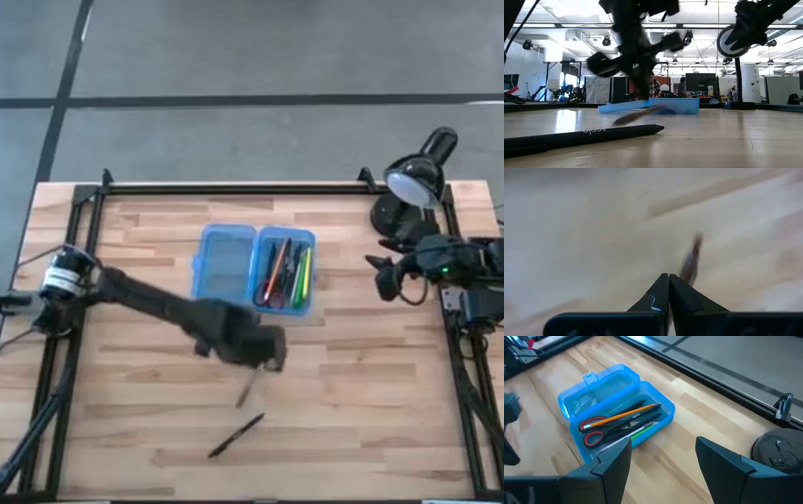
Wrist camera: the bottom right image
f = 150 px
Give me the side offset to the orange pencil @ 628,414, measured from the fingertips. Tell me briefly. About 0.068 metres left, I think.
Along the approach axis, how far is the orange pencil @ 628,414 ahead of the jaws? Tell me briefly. Around 0.245 metres to go.
